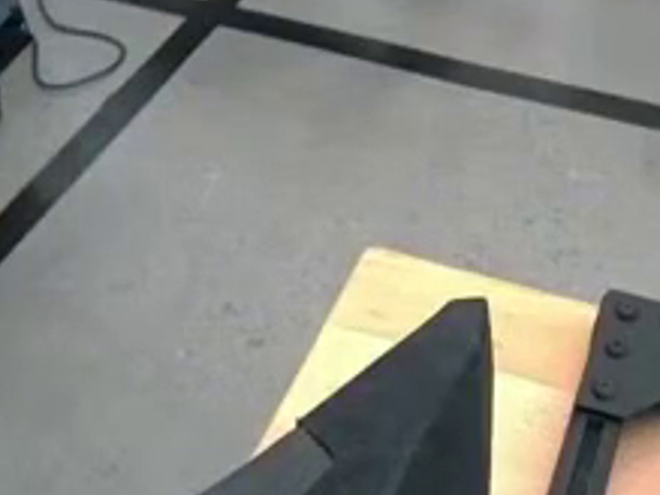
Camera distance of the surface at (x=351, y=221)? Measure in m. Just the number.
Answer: 1.607
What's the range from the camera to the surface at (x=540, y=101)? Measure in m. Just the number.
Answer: 1.763
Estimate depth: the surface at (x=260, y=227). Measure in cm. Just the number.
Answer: 162.3
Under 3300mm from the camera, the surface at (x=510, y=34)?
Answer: Yes
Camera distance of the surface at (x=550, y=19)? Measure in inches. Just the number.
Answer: 75.6
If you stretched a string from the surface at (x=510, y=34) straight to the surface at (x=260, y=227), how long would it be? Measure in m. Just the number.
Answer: 0.661
